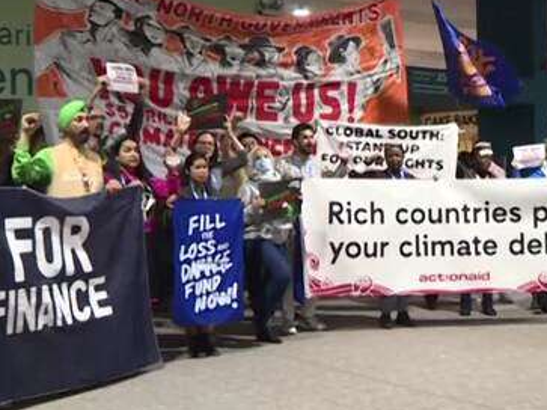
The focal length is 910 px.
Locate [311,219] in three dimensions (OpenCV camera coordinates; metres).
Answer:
(0.30, 0.11, 7.13)

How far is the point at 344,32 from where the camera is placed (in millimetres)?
8691

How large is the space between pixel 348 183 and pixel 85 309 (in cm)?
258

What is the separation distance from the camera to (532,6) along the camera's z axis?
531 inches

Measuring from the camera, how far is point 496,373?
17.9 ft

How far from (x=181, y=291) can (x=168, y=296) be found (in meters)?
0.27

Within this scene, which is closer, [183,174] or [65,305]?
[65,305]

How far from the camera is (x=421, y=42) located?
77.4 ft

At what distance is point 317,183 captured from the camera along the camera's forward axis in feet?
23.5

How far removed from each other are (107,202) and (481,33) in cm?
1004

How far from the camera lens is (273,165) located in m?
7.58

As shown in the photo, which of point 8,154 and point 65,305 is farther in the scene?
point 8,154

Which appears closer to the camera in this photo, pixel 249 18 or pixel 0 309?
pixel 0 309

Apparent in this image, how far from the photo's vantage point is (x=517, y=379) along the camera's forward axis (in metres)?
5.26

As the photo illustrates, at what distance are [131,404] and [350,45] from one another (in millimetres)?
4790

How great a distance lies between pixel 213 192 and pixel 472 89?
12.5ft

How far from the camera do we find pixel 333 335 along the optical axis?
7.10 meters

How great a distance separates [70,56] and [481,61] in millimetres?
4431

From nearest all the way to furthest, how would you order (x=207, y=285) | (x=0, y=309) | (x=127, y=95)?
(x=0, y=309)
(x=207, y=285)
(x=127, y=95)

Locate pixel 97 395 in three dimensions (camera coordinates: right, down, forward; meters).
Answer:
(-0.99, 1.08, 5.25)

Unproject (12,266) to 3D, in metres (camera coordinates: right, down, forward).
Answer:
(-1.39, 0.33, 5.03)

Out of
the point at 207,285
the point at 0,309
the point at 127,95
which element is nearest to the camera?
the point at 0,309

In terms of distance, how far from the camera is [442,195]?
24.2 ft
